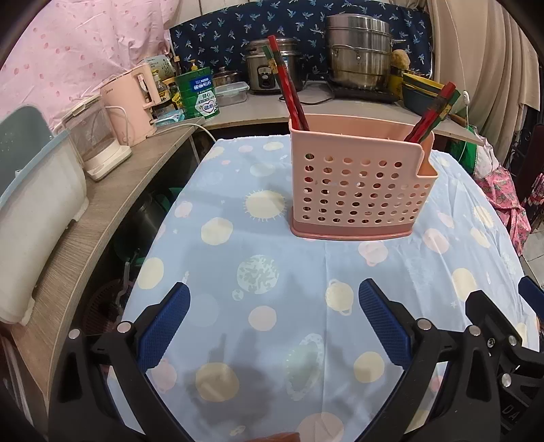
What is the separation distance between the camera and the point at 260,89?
75.9 cm

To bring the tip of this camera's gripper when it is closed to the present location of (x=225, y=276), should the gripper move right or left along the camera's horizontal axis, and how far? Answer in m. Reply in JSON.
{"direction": "left", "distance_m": 0.058}

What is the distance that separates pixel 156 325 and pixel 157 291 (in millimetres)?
203

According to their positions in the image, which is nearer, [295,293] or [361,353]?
[361,353]

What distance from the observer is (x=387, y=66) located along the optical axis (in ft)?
1.858

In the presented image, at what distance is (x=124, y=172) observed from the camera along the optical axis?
1.324 ft

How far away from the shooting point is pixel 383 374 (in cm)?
14.8

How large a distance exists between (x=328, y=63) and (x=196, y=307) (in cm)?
91.9

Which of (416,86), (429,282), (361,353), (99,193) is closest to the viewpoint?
(361,353)

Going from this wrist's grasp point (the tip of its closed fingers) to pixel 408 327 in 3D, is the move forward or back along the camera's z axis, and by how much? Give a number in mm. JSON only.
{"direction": "back", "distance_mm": 69}

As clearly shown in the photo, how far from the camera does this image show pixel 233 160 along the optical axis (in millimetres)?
428

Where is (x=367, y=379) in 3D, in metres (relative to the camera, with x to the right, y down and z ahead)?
(0.095, 0.159, 0.149)

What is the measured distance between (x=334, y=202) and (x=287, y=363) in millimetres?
182

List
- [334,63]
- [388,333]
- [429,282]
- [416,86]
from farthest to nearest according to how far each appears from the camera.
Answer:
[334,63] → [416,86] → [429,282] → [388,333]

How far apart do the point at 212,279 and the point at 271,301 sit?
7.9cm

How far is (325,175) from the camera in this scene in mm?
208

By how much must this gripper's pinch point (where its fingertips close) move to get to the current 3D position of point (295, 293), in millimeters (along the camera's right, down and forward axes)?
(26, 48, 95)

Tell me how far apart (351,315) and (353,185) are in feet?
0.462

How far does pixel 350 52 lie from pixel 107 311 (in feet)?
3.914

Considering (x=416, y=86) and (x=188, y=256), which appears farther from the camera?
(x=416, y=86)

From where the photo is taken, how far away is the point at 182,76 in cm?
51.1

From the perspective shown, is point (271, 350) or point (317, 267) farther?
point (317, 267)

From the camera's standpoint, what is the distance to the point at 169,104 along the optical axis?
2.335 ft

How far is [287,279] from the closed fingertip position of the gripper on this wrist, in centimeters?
11.5

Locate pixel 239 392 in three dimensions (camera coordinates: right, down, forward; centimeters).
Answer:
(-3.3, 17.0, 15.4)

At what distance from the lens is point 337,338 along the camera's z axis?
185 mm

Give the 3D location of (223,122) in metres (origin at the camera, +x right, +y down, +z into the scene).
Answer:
(-0.152, -0.306, 0.592)
